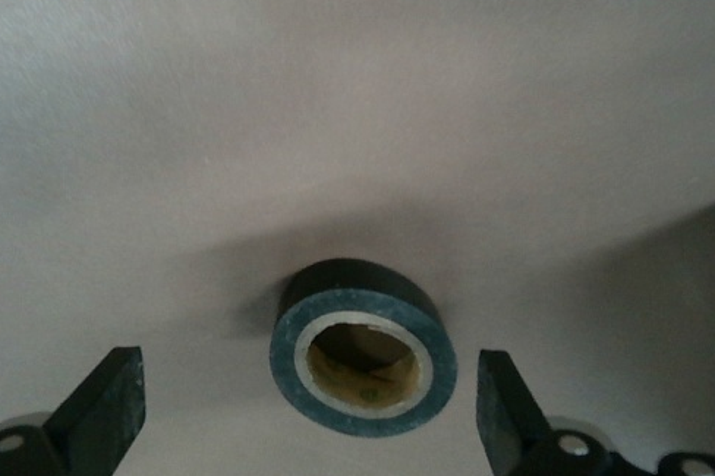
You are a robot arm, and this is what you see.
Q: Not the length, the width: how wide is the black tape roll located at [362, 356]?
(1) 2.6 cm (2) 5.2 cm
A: (2)
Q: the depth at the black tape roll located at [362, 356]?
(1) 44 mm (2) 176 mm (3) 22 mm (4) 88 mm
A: (2)
